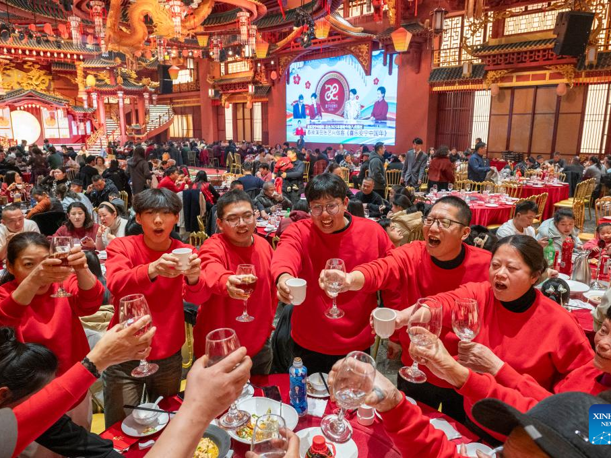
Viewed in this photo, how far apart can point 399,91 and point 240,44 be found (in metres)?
5.80

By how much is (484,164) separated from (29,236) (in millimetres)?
9354

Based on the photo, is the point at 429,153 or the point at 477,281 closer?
the point at 477,281

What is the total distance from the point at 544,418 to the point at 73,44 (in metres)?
25.2

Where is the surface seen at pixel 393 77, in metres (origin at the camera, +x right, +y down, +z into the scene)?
(3.08, -5.33, 14.54)

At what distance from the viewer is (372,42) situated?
14.5 metres

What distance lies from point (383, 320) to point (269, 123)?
61.1ft

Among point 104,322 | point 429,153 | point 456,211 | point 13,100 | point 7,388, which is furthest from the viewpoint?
point 13,100

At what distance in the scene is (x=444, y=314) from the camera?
1.77 m

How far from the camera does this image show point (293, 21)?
1189cm

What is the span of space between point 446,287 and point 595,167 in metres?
9.22

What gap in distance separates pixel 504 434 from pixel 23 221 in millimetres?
4496

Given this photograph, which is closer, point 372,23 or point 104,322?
point 104,322

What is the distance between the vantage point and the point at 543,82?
11.5m

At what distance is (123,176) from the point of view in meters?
8.63

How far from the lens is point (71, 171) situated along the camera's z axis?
11.6m

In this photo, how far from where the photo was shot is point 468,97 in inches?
531

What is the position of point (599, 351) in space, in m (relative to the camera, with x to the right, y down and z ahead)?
(1.01, 0.42, 1.43)

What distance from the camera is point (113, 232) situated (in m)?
4.16

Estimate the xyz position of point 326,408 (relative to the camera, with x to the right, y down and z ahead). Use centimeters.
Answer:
(9, 75, 171)

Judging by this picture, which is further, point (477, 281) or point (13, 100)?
point (13, 100)

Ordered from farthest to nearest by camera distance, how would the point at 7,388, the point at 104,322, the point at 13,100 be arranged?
the point at 13,100 > the point at 104,322 > the point at 7,388

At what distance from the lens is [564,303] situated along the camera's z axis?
2.82 meters
